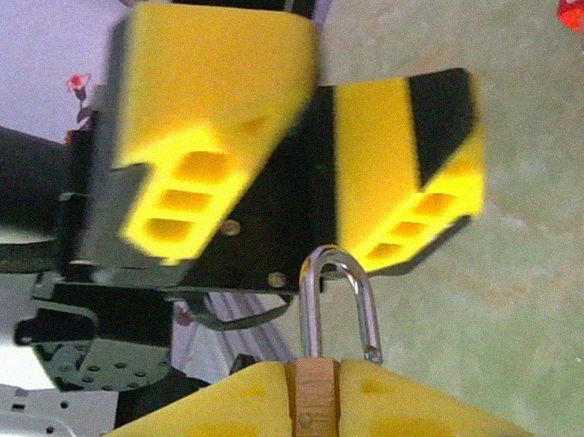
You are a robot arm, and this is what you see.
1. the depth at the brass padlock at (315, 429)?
About 78mm.
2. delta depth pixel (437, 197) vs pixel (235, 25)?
About 37mm.
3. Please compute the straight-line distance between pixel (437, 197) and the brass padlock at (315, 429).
About 70mm.
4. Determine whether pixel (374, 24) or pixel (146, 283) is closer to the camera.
Pixel (146, 283).
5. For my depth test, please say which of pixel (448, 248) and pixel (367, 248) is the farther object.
Pixel (448, 248).
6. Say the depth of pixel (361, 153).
About 138mm.
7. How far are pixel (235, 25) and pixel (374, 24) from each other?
About 437mm.
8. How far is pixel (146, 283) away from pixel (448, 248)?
About 230mm.
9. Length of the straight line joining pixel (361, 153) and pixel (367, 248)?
About 26mm.
